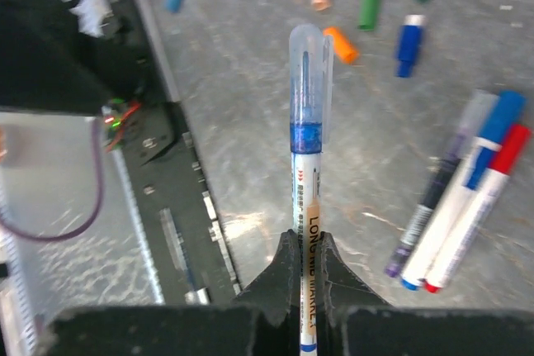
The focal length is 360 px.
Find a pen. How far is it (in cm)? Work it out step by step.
Pixel: (482, 102)
Opposite edges: (386, 273), (487, 92)
Apparent span = √((487 − 386)² + (273 − 92)²) = 207 px
True span ≈ 14.1 cm
Depth = focal length × true span ÷ apparent span = 360 × 14.1 ÷ 207 = 24.5 cm
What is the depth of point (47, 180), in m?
0.54
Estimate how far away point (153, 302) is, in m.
0.41
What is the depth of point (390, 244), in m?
0.27
